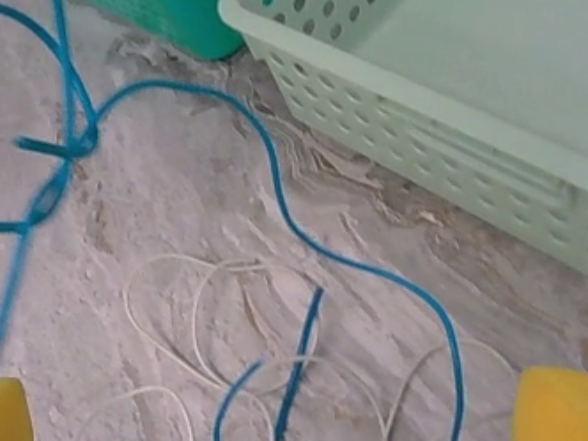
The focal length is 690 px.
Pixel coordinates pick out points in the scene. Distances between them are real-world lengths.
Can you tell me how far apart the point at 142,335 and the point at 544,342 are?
0.538 feet

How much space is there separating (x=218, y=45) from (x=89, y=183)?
0.102m

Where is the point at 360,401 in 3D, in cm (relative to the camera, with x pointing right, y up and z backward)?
(2.4, -6.7, -26.8)

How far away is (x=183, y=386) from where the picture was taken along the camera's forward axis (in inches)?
11.38

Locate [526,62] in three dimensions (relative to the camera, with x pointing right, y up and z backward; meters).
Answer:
(0.111, 0.076, -0.329)

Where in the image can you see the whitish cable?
[193, 316]

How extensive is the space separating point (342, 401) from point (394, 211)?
8.5 centimetres

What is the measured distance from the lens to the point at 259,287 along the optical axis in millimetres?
305

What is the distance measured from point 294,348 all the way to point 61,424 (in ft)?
0.340

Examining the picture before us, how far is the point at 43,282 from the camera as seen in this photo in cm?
33.8

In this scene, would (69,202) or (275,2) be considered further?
(69,202)

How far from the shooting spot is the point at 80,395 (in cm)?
29.9

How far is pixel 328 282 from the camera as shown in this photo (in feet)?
0.975

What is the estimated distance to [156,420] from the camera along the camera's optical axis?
284mm

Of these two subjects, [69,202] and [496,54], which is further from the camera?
[69,202]

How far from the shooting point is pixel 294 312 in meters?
0.294

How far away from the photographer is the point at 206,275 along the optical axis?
1.035 feet

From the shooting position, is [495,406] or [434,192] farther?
[434,192]
